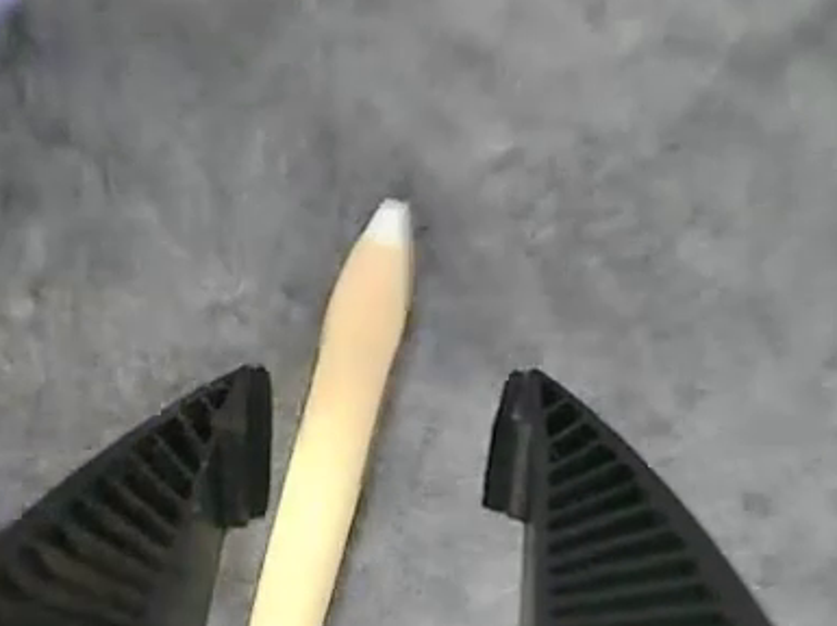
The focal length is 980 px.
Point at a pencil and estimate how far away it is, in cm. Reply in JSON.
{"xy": [355, 351], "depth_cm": 14.9}
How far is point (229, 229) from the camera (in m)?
0.158
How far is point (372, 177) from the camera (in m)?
0.155
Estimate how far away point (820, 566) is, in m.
0.148
